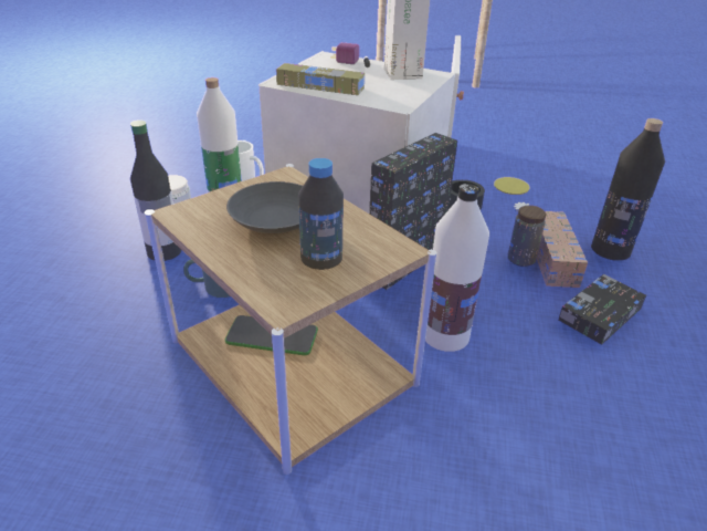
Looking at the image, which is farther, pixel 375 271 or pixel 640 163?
pixel 640 163

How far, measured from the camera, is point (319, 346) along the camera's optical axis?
3.402ft

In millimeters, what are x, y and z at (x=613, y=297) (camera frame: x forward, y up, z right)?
(1140, -62, 511)

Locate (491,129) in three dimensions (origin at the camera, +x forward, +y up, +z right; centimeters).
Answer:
(190.2, 44.4, 45.1)

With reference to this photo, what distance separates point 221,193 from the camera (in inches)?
37.72

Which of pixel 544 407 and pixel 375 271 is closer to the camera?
pixel 375 271

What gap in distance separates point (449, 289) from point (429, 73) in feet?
2.011

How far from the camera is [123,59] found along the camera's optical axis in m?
2.428

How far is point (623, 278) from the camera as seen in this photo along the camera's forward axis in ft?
4.113

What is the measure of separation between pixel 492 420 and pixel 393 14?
2.773ft

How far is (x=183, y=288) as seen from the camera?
118.9 cm

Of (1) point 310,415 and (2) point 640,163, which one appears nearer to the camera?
(1) point 310,415

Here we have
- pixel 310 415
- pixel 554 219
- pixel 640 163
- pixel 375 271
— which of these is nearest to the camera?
pixel 375 271

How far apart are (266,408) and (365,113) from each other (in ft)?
2.026

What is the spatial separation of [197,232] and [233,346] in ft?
0.853

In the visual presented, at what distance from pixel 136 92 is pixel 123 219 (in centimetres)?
91.2

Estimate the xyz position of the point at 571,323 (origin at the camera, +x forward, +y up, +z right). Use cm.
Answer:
(111.3, -11.1, 41.9)

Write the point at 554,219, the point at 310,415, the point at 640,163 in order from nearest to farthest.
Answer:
1. the point at 310,415
2. the point at 640,163
3. the point at 554,219

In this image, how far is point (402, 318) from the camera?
1.130 meters

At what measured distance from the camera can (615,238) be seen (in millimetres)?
1277

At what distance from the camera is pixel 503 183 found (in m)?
1.591

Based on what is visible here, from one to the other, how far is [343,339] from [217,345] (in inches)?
8.89

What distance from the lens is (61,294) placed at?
3.814 ft
